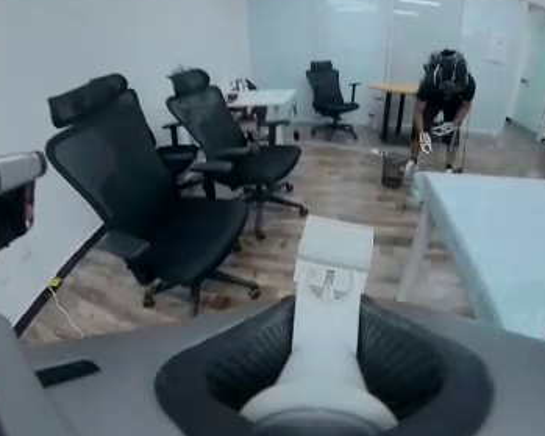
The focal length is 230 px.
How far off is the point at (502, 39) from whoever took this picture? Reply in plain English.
The point at (502, 39) sits 1797 millimeters from the camera.
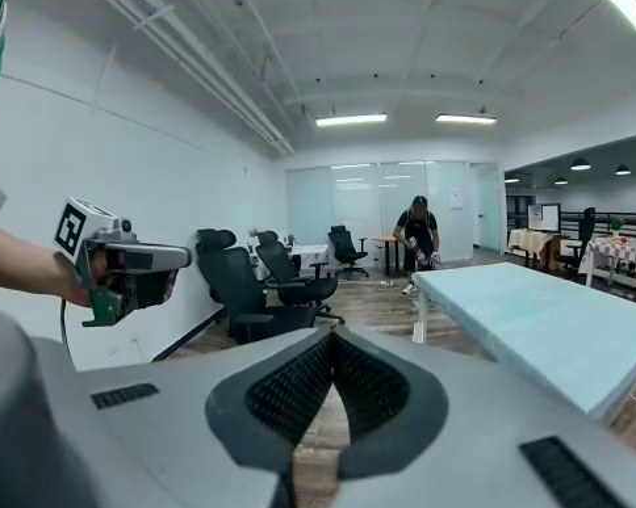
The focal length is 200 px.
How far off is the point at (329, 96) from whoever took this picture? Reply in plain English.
The point at (329, 96) sits 2942 millimeters from the camera.
